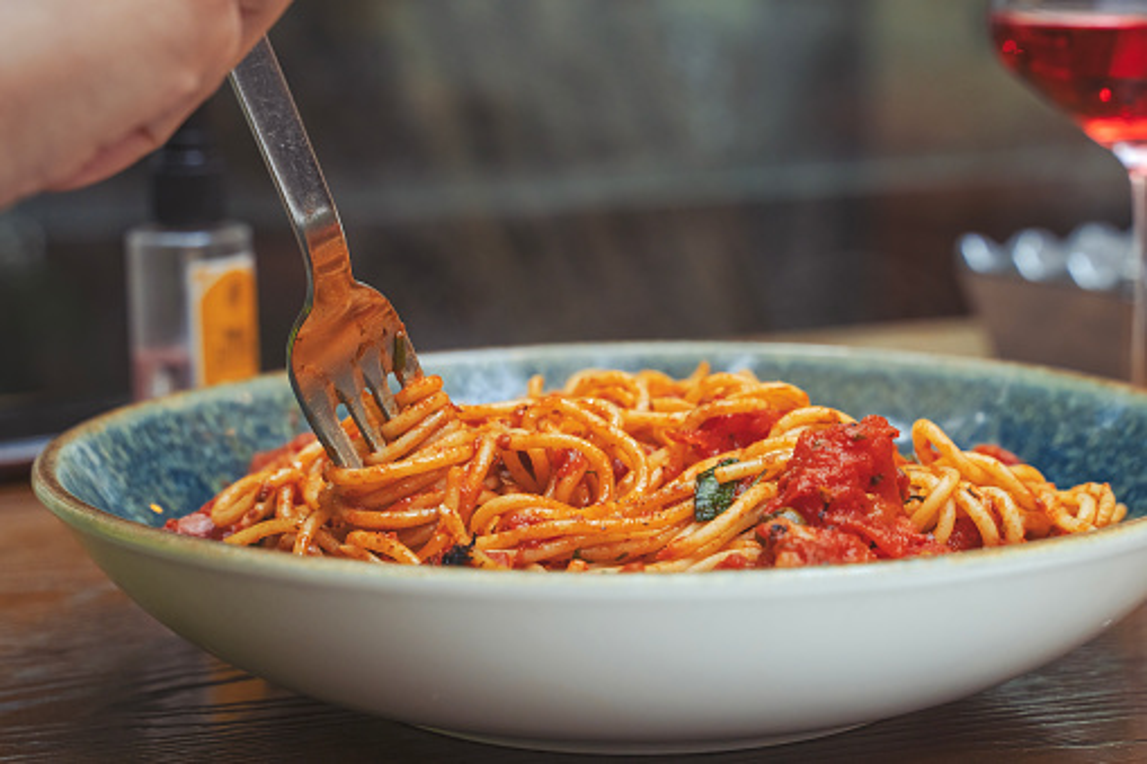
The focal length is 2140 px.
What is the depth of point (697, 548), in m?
0.43
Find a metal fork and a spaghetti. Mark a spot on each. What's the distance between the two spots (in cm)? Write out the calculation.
Metal fork: pixel (334, 300), depth ~ 44.2 cm
Spaghetti: pixel (641, 485), depth ~ 46.3 cm
Offset in the image plane ~ 7.5 cm
Depth offset = 46.3 - 44.2 = 2.1 cm
Straight-line distance = sqrt(offset in the image plane**2 + depth offset**2) = sqrt(7.5**2 + 2.1**2) = 7.8 cm
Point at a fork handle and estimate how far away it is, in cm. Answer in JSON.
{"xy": [294, 170], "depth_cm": 42.7}
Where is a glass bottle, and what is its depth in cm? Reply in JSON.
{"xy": [190, 273], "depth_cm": 62.2}
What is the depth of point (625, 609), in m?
0.35
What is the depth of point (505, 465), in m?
0.48
